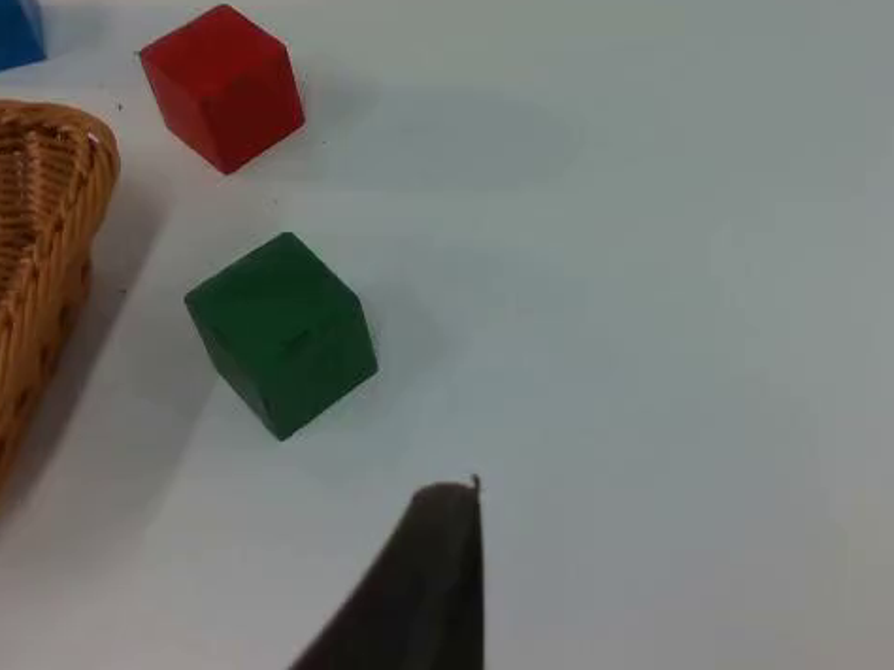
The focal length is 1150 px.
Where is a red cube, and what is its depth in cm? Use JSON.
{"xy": [223, 85], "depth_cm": 51.0}
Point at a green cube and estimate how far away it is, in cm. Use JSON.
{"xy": [283, 333], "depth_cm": 41.9}
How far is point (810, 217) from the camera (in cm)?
51.0
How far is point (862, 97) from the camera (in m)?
0.56
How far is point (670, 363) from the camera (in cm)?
46.3
